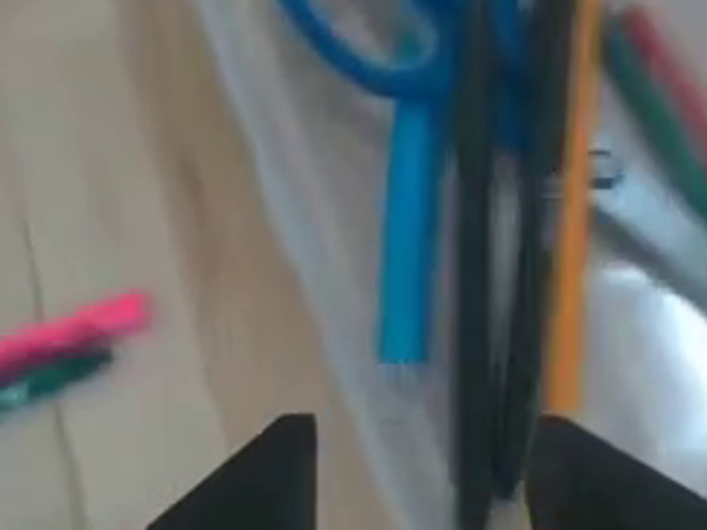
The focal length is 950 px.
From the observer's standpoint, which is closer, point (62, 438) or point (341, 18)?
point (62, 438)

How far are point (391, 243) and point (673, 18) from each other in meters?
0.104

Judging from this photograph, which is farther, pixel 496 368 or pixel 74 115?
pixel 74 115

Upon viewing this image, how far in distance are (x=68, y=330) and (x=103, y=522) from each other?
55 mm

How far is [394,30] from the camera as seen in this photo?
28.6 centimetres

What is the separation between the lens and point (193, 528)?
7.5 centimetres

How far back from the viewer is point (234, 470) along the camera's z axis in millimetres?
88

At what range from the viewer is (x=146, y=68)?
0.298 metres

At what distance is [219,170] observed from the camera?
28.3 cm

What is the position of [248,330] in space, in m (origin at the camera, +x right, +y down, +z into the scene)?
(-0.030, 0.019, 0.266)

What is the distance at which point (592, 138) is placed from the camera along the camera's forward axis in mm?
265

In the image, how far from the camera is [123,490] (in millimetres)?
259

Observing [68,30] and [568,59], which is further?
[68,30]

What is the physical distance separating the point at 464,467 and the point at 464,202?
0.227 feet

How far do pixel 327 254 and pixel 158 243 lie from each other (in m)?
0.051

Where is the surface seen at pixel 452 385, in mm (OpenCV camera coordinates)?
(26, 32, 247)

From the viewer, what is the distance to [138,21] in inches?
11.95

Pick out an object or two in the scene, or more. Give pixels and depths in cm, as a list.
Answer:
- orange pencil [571, 141]: 24.1 cm
